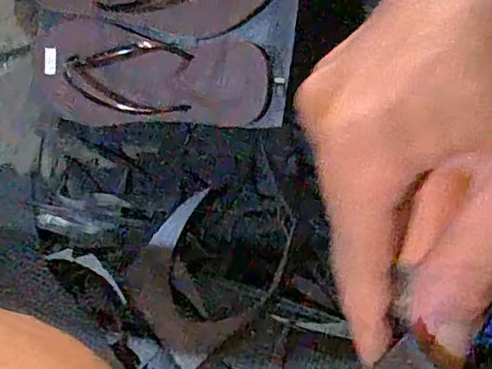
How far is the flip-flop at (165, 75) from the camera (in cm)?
47.6
